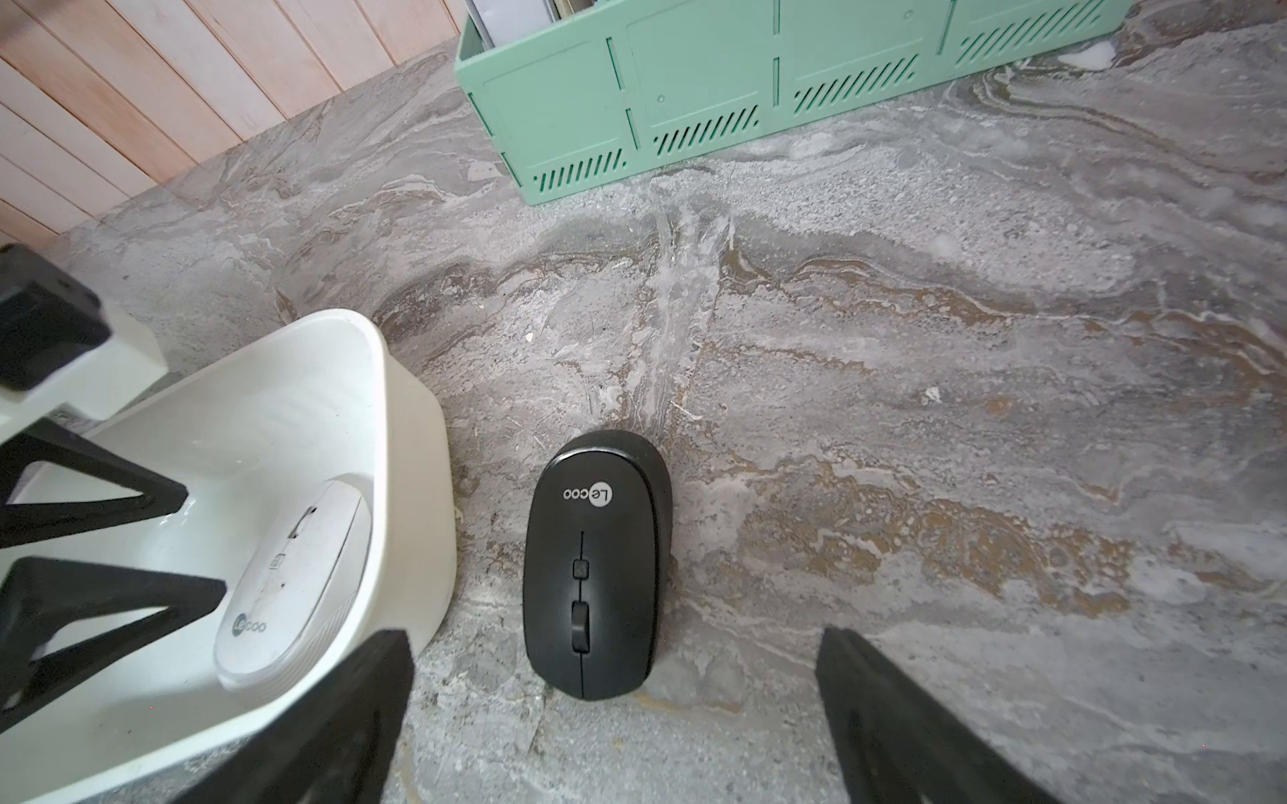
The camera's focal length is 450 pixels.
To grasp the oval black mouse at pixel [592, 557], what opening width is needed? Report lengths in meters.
About 0.058 m.
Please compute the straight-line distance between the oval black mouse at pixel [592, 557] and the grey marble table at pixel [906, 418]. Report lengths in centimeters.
Estimated: 13.9 cm.
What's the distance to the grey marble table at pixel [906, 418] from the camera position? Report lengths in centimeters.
It's about 18.5 cm away.
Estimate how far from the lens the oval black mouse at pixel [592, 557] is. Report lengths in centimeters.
The oval black mouse at pixel [592, 557] sits about 17.4 cm away.
